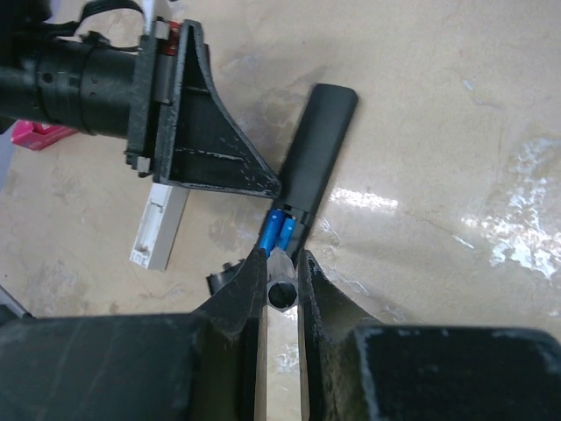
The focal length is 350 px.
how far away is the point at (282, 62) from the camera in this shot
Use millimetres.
298mm or so.
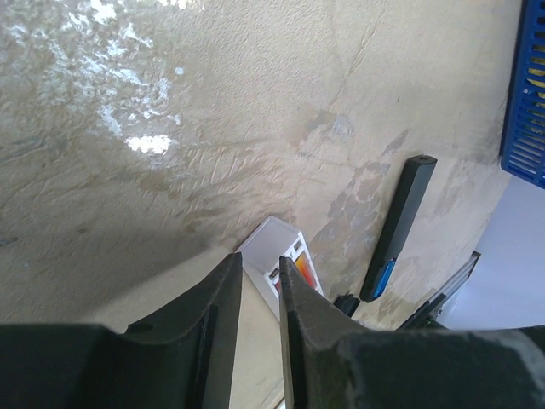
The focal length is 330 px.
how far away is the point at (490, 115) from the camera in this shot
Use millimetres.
372mm or so.
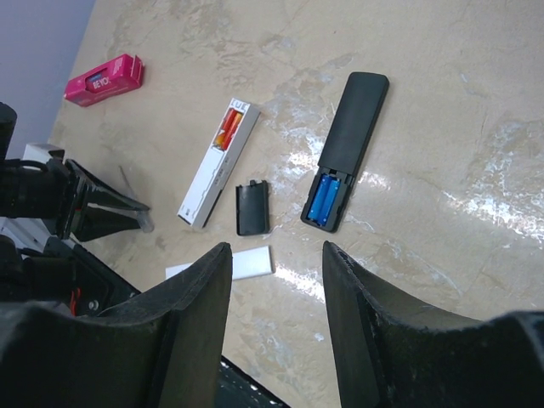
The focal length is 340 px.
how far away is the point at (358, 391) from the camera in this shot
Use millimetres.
82mm or so.
